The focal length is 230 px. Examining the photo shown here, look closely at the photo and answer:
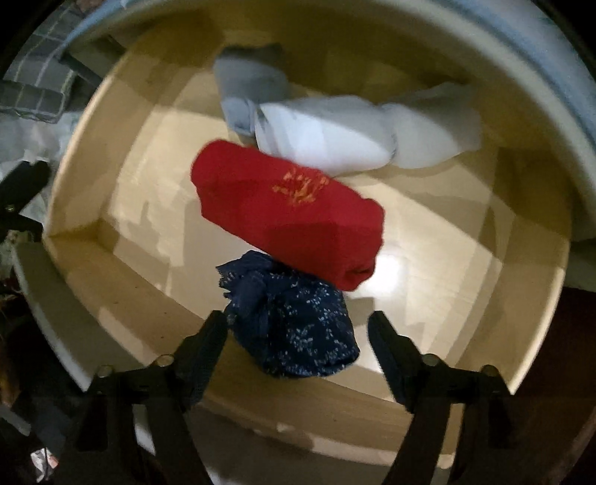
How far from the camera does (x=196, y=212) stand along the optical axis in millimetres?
179

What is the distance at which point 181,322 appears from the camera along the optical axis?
0.529 ft

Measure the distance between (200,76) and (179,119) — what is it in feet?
0.19

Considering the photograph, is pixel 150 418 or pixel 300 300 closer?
pixel 150 418

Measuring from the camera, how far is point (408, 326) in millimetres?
168

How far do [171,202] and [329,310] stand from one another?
0.16 meters

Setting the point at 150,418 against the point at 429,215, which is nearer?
the point at 150,418

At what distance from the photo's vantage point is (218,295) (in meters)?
0.18

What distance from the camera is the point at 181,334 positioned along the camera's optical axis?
0.14 meters

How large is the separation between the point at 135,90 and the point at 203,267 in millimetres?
198

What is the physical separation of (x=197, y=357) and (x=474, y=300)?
0.22 metres

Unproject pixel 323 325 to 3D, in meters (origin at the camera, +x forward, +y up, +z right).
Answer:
(0.137, -0.045, 0.016)

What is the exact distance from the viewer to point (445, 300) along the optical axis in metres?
0.16

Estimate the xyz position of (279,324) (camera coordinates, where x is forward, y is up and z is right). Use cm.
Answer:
(14.1, -4.5, -1.2)

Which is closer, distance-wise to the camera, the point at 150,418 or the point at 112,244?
the point at 150,418

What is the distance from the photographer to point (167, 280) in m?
0.18

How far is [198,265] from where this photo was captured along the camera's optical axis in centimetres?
18.1

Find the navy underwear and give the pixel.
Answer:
[294,328]
